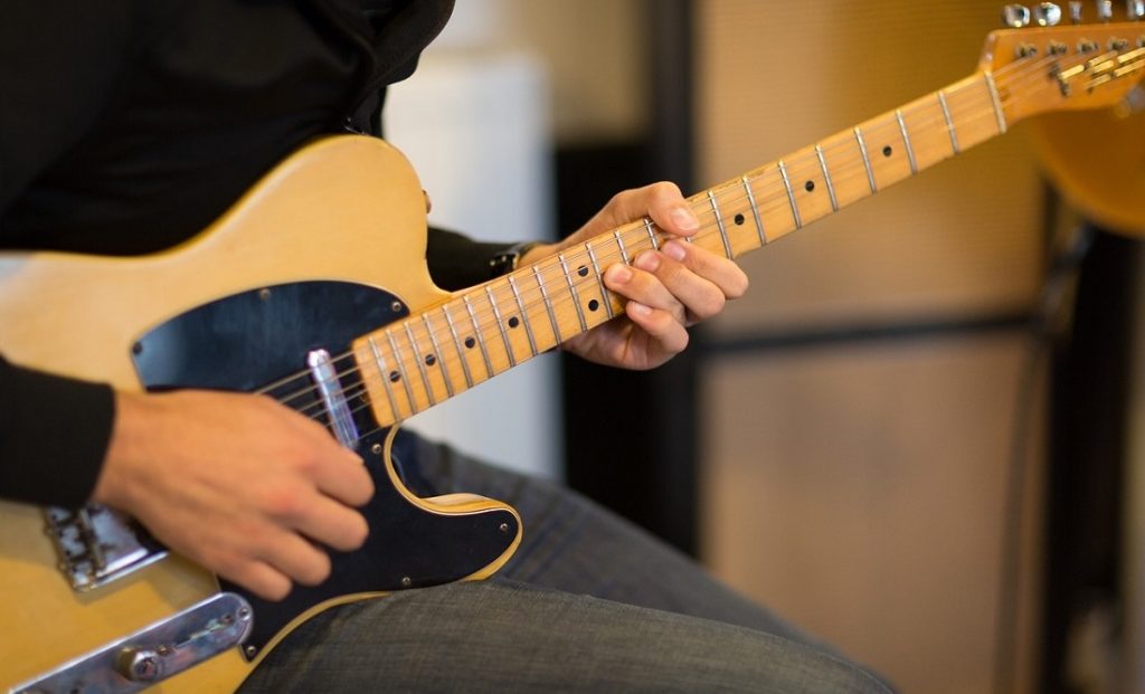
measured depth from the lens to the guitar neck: 1154 millimeters
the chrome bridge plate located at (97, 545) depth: 1009 millimeters
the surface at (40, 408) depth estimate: 962 millimeters
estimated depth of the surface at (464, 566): 1091 millimeters
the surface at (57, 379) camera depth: 977 millimeters
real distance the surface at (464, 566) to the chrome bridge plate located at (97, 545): 219 millimeters
